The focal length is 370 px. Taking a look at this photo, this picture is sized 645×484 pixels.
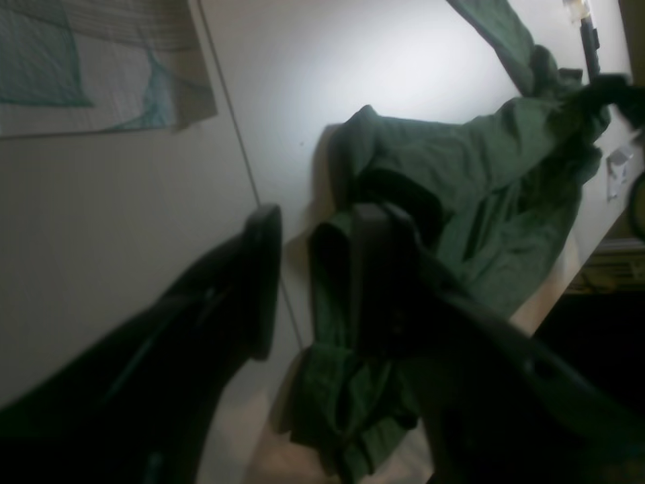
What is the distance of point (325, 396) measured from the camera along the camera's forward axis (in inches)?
8.74

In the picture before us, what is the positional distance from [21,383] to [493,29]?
0.52 m

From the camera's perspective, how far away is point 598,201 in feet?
2.25

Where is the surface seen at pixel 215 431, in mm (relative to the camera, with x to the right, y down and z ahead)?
(-55, 98, 188)

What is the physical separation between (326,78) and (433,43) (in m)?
0.15

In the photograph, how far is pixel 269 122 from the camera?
22.1 cm

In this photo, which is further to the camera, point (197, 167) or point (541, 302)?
point (541, 302)

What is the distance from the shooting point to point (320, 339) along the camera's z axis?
232 mm

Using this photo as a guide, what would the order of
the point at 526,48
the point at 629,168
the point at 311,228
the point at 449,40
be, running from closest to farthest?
the point at 311,228
the point at 449,40
the point at 526,48
the point at 629,168

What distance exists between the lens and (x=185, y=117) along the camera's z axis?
187 millimetres

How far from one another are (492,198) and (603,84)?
0.929 ft

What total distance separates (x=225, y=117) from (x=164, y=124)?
0.113ft

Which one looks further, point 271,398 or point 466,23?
point 466,23

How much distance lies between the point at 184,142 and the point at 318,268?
0.351 ft

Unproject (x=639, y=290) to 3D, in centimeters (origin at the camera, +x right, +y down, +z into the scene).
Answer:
(84.5, 13.0, 95.0)

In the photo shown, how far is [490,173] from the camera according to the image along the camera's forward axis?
0.34 meters

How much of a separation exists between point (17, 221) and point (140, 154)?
56mm

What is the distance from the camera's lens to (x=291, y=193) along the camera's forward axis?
0.23 metres

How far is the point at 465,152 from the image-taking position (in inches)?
12.29

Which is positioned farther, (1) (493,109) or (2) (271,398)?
(1) (493,109)

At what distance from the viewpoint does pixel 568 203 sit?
1.671 ft

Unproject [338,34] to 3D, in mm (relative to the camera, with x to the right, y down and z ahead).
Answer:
(12, -150, 264)

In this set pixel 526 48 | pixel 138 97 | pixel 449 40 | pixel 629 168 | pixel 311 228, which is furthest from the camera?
pixel 629 168
